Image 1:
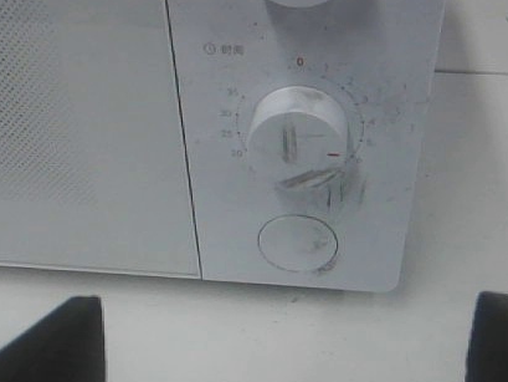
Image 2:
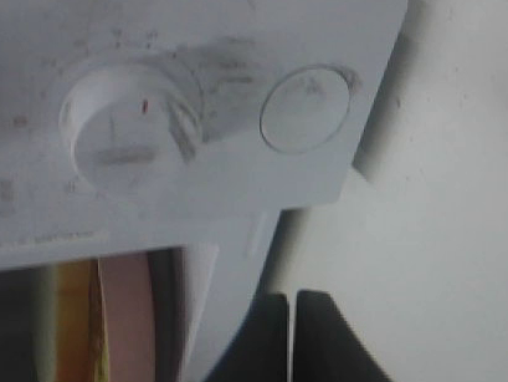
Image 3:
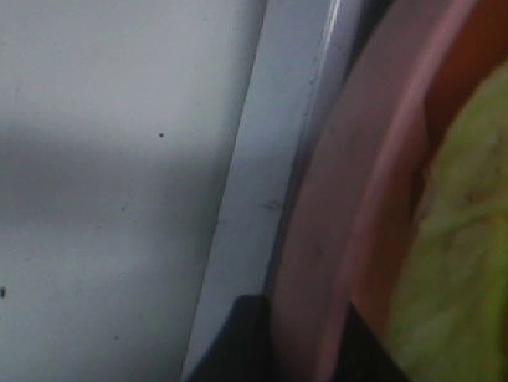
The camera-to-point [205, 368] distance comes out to 9 cm.
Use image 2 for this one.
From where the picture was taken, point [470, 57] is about 20 cm away.
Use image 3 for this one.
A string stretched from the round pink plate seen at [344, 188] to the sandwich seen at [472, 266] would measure 4 cm.
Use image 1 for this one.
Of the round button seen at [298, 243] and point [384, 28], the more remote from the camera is the round button seen at [298, 243].
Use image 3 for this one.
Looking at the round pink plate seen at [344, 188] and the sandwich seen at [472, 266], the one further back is the sandwich.
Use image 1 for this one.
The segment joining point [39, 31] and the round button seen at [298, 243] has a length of 13 cm.
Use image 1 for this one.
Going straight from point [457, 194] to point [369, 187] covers 14 cm.
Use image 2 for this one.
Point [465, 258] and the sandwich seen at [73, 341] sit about 27 cm from each other.
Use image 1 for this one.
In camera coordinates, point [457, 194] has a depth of 37 cm.
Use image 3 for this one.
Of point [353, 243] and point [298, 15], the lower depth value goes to point [353, 243].
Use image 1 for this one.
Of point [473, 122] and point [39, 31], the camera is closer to point [39, 31].
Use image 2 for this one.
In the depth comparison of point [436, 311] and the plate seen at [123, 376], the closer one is point [436, 311].
